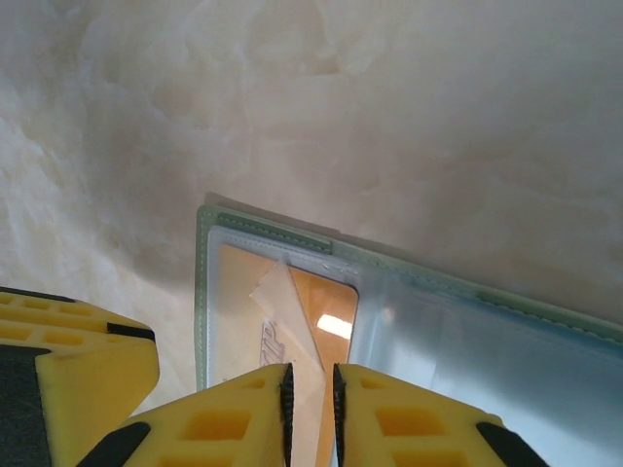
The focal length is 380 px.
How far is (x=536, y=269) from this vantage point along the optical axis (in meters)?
0.090

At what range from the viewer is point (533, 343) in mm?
88

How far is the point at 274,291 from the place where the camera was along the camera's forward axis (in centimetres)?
13.6

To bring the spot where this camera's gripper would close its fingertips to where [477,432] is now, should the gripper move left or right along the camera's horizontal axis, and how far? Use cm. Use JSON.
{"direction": "right", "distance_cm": 2.5}

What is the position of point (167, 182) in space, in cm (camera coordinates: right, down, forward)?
(-6.0, -2.3, 16.0)

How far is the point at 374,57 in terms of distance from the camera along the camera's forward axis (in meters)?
0.102

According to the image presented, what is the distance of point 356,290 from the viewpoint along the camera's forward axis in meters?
0.113

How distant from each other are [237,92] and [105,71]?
0.081 meters

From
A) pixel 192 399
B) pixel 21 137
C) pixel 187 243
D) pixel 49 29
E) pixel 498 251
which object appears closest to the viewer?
pixel 192 399

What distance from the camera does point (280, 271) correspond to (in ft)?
0.434

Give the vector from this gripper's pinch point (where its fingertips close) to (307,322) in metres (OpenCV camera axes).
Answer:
(-0.002, -0.007, 0.035)

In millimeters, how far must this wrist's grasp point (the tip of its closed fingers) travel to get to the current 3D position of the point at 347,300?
30

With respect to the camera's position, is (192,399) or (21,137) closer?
(192,399)

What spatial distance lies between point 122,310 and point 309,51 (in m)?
0.165

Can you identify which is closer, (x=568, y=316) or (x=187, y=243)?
(x=568, y=316)

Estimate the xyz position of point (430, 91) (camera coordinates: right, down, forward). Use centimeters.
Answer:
(3.0, -3.7, 9.6)

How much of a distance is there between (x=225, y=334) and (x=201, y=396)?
87 millimetres

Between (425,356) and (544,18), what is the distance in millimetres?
84

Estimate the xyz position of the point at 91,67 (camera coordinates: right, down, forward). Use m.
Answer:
(-0.101, -0.078, 0.174)

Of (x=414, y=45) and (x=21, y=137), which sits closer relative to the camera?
(x=414, y=45)

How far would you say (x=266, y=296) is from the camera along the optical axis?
5.46 inches

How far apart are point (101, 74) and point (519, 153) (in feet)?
0.569

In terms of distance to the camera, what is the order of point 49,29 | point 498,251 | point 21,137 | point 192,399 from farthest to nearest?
1. point 21,137
2. point 49,29
3. point 498,251
4. point 192,399

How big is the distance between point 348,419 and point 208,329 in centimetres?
11.0

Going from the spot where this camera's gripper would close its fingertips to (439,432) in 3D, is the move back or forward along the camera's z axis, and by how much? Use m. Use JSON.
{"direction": "back", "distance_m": 0.029}

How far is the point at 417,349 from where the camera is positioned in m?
0.105

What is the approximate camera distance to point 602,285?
8.4 centimetres
